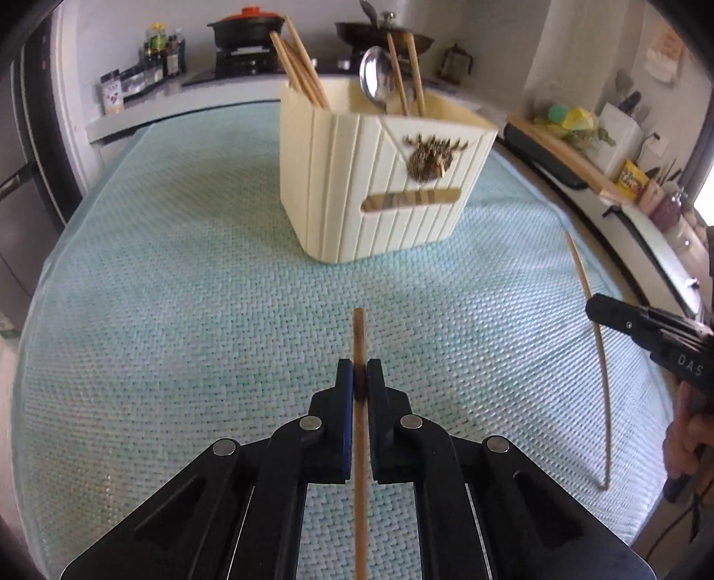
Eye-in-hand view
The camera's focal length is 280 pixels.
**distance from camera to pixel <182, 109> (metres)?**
It's 0.43 metres away.

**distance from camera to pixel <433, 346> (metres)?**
It's 0.20 metres away.

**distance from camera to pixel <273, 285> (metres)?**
It's 0.21 metres away.

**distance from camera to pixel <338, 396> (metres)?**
It's 0.08 metres away.

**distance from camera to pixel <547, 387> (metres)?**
It's 0.19 metres away.

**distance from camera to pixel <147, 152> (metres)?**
It's 0.33 metres away.

